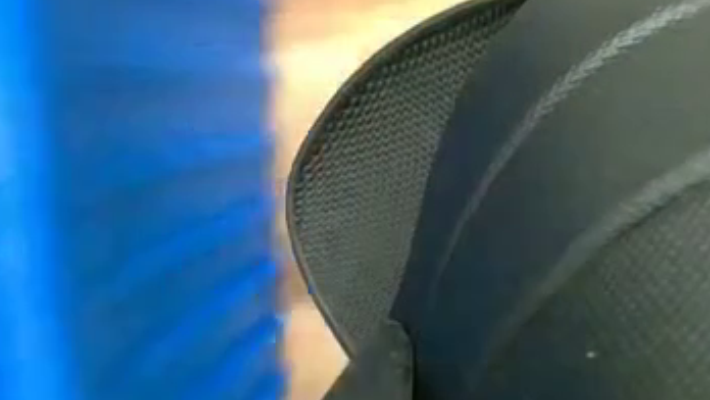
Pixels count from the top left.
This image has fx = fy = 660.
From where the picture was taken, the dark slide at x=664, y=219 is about 6.6 centimetres away.
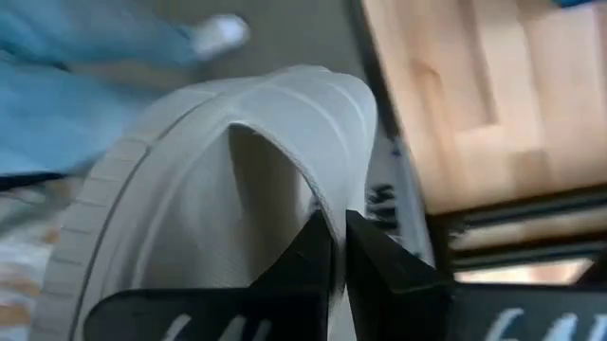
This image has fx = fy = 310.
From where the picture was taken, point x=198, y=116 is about 9.4 centimetres away.
